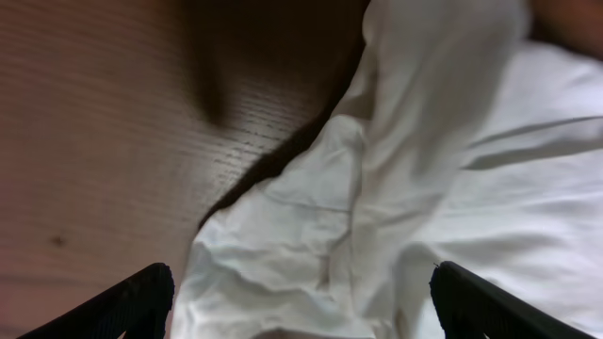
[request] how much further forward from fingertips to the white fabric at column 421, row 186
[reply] Approx. 1.2 inches.
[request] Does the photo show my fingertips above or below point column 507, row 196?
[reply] In the photo, the fingertips are below point column 507, row 196.
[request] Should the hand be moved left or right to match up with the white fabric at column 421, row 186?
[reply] Right, I think.
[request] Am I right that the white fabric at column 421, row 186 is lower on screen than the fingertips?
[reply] No.
